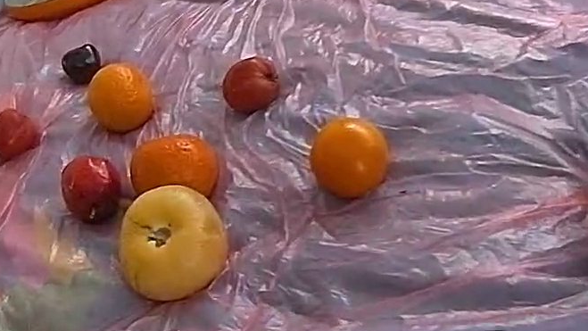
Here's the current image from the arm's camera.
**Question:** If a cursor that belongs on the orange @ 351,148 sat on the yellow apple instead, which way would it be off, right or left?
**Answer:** Left

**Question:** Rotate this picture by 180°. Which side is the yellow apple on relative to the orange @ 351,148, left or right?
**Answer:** Right

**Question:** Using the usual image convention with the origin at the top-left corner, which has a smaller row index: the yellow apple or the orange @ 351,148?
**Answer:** The orange

